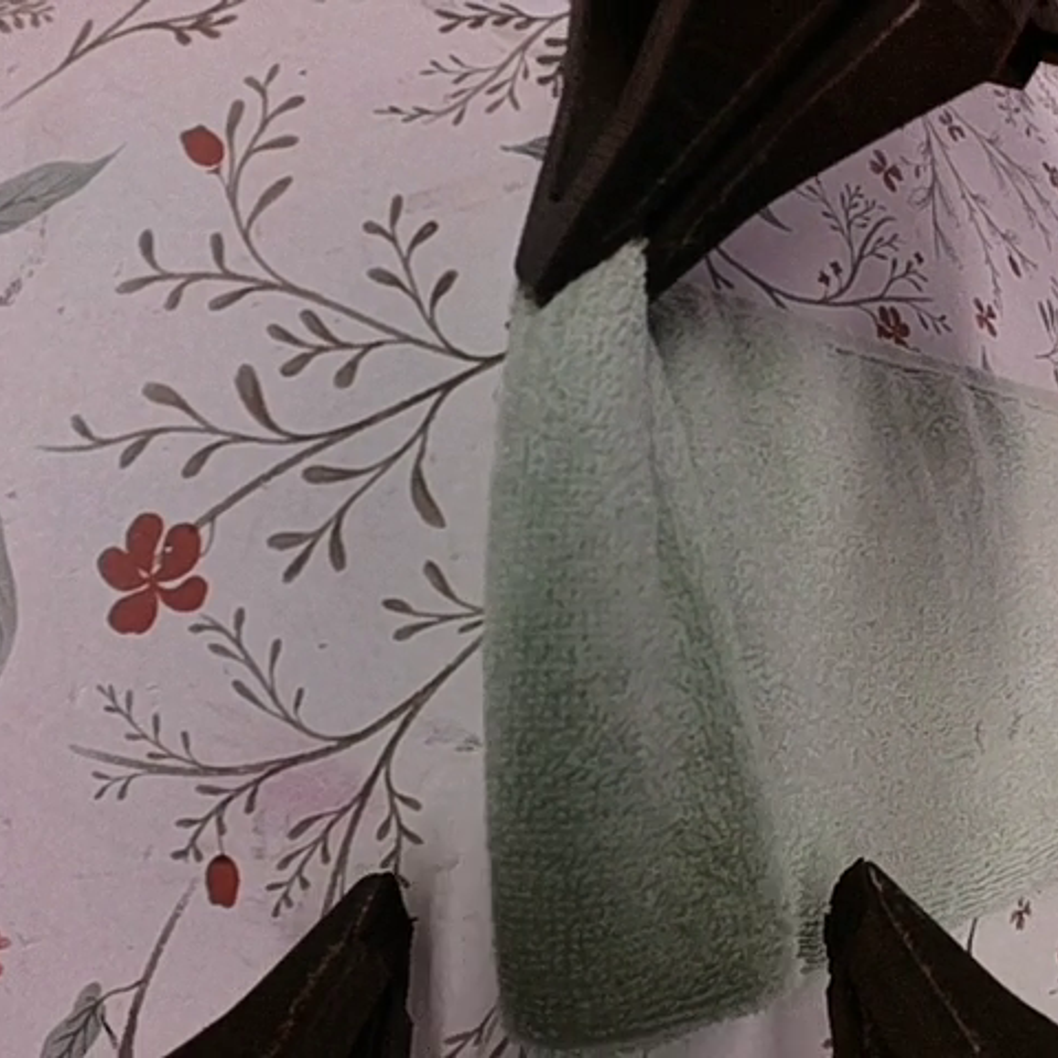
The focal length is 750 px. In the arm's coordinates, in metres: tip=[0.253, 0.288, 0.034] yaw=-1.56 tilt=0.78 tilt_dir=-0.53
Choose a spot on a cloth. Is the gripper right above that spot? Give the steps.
Cloth: pixel (907, 992)
Where the gripper would land: (619, 907)
Error right in the image ≈ 0.015 m
Error up in the image ≈ -0.004 m
Image right, in the arm's axes = (cos(yaw), sin(yaw)) = (cos(-1.56), sin(-1.56)) = (0.011, -1.000)
Image up, in the arm's axes = (-sin(yaw), cos(yaw)) = (1.000, 0.011)
Move = error right * image right + error up * image up = 0.015 * (0.011, -1.000) + (-0.004) * (1.000, 0.011) = (-0.004, -0.015) m
Target = tip + move = (0.253, 0.288) + (-0.004, -0.015) = (0.249, 0.273) m
Distance to move = sqrt((-0.004)^2 + (-0.015)^2) = 0.016 m
Lined up (within 0.02 m)? 0.016 < 0.02, so yes
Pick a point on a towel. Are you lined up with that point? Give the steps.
Towel: pixel (818, 605)
Where the gripper would land: (619, 907)
Error right in the image ≈ 0.058 m
Error up in the image ≈ 0.045 m
Image right, in the arm's axes = (cos(yaw), sin(yaw)) = (cos(-1.56), sin(-1.56)) = (0.011, -1.000)
Image up, in the arm's axes = (-sin(yaw), cos(yaw)) = (1.000, 0.011)
Move = error right * image right + error up * image up = 0.058 * (0.011, -1.000) + 0.045 * (1.000, 0.011) = (0.046, -0.058) m
Target = tip + move = (0.253, 0.288) + (0.046, -0.058) = (0.299, 0.230) m
Distance to move = sqrt(0.046^2 + (-0.058)^2) = 0.074 m
Lined up (within 0.02 m)? 0.074 >= 0.02, so no
